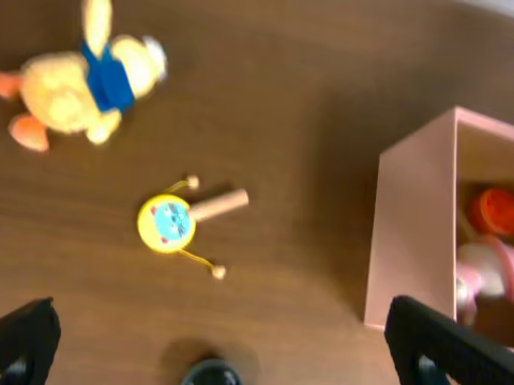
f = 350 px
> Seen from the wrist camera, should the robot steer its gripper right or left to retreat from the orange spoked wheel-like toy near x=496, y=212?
Left.
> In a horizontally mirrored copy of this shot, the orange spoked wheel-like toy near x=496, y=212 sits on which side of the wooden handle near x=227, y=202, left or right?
Left.
